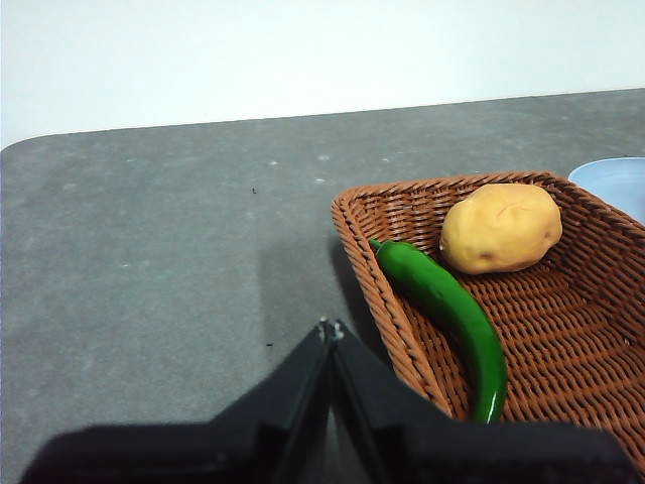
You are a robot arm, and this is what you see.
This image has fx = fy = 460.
- Along the viewing direction, how far away is the spot at 319,49, in centimetres? Leave out the unit.
= 70.4
- The potato seen at 501,227 nearer to the lens than the spot at 287,76? Write 1 for yes and 0 for no.
= 1
- Guess how far the spot at 392,116 is from the lens. (Unit: centimetres) Leave out the unit.
= 73.8
